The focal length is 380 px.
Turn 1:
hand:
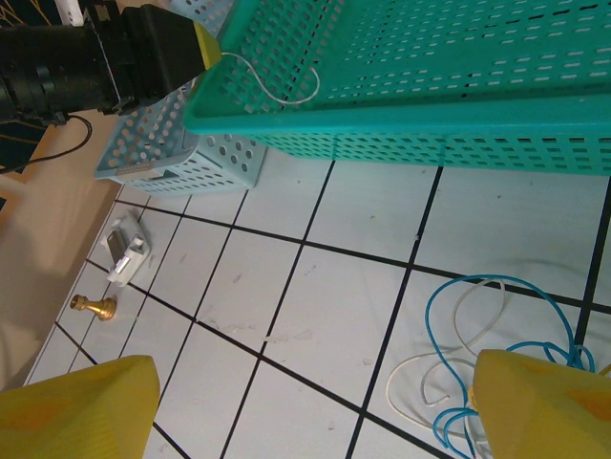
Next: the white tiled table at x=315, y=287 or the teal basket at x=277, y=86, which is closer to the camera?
white tiled table

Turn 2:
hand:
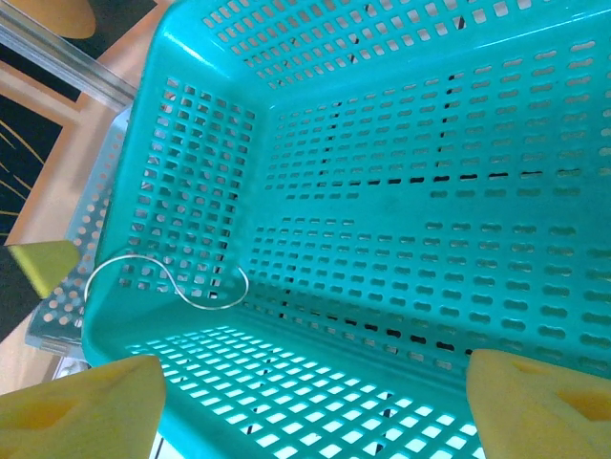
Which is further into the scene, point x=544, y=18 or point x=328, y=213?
point x=328, y=213

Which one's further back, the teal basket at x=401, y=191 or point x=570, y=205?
teal basket at x=401, y=191

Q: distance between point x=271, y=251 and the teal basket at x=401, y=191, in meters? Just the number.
0.117

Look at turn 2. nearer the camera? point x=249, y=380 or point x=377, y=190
point x=249, y=380

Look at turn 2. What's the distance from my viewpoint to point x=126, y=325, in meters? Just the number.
0.259

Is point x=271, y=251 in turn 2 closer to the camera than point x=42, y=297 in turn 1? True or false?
true

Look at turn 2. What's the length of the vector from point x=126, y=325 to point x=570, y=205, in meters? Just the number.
0.275

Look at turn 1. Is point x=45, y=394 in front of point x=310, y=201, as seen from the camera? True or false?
true

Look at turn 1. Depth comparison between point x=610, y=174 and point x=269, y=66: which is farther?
point x=269, y=66

